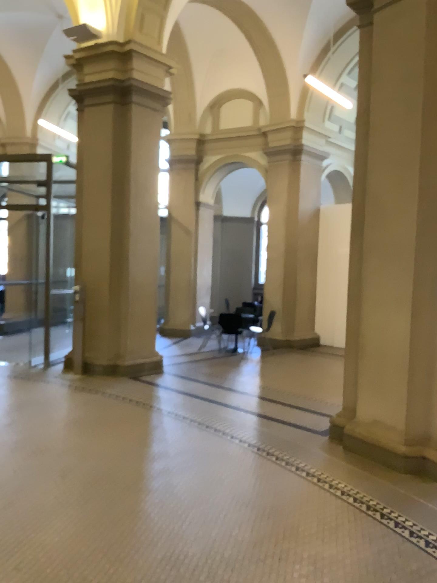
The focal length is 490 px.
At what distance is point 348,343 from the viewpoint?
4492mm

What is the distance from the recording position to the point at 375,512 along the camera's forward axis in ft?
10.8

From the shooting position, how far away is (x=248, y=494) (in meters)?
3.51

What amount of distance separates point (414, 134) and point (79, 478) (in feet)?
12.2

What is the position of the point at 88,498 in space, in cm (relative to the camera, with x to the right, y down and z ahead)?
(-88, 146, 335)

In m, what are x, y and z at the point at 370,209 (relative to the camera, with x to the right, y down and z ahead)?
(1.35, -0.67, 4.34)

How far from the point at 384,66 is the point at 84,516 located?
13.8ft

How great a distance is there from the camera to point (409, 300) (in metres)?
3.90

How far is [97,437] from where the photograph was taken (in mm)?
4523

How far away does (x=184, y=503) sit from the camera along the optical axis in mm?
3334

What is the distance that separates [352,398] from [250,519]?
1.75m

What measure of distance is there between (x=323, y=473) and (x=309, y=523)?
808mm

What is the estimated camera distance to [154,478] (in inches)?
146

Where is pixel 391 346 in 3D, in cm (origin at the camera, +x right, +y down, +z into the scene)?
(145, 51, 411)

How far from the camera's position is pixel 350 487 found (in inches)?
144

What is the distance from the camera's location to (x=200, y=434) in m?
4.69
